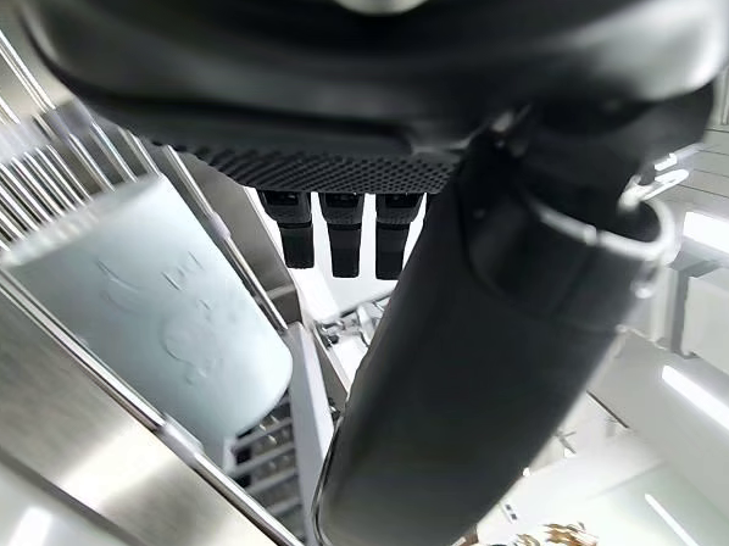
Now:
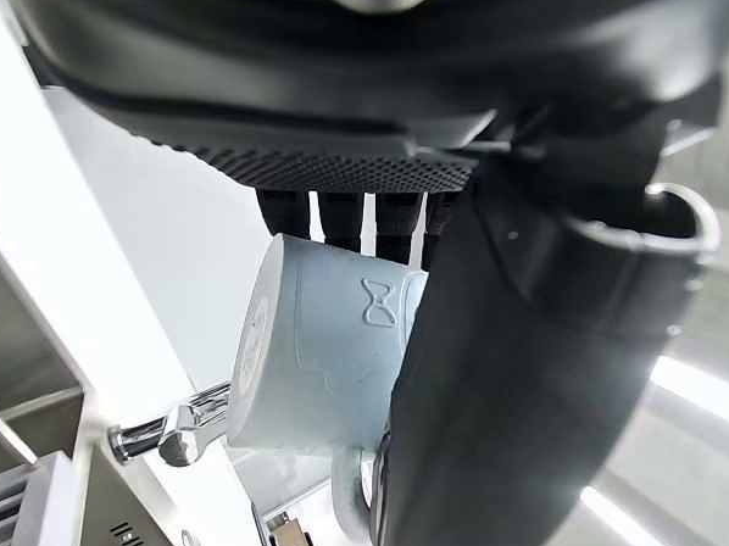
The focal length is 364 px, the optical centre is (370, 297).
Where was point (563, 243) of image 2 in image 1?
on the gripper
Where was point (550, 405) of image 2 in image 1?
on the gripper
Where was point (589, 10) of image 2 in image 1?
on the gripper
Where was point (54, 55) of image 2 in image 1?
on the gripper
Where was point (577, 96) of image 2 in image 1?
on the gripper
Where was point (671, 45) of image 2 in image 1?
on the gripper
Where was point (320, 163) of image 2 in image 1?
on the gripper
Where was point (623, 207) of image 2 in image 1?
on the gripper
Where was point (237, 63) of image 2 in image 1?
on the gripper
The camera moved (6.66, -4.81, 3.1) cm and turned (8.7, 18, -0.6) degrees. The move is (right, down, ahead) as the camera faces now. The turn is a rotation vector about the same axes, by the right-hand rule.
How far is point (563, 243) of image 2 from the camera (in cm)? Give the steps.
Same point in image 1: it moves with the camera, so can't triangulate
Estimated depth ≈ 4.5 cm
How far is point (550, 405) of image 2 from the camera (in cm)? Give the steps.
Same point in image 1: it moves with the camera, so can't triangulate
Estimated depth ≈ 5.2 cm
